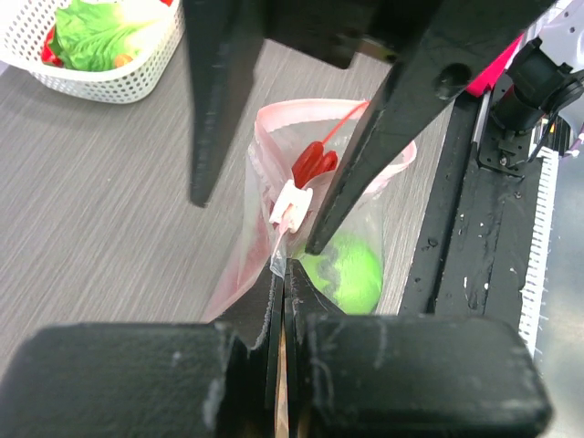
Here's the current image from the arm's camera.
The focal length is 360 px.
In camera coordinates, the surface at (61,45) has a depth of 47 cm.
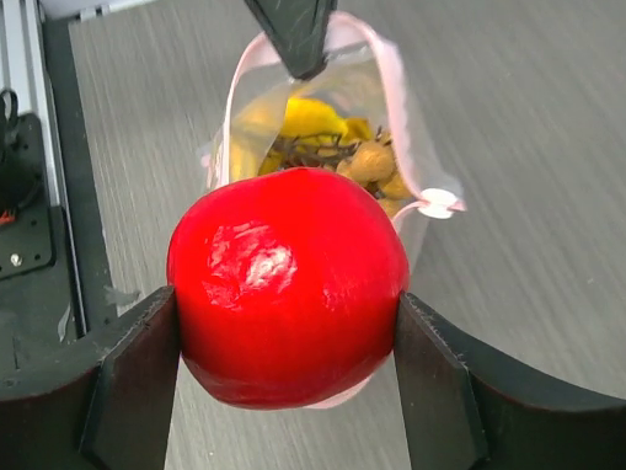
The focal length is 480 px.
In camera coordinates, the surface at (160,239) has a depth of 49 cm.
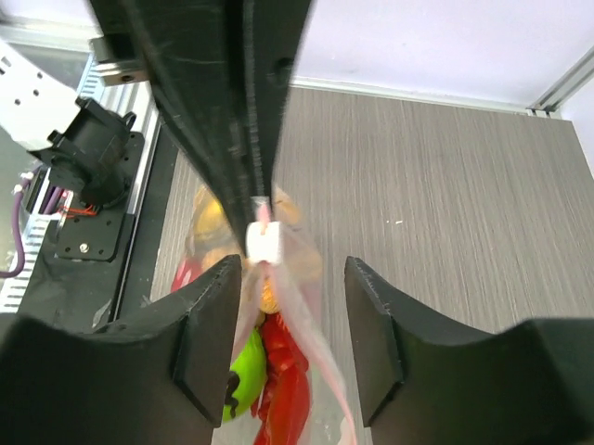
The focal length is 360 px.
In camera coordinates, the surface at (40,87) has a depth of 33 cm.
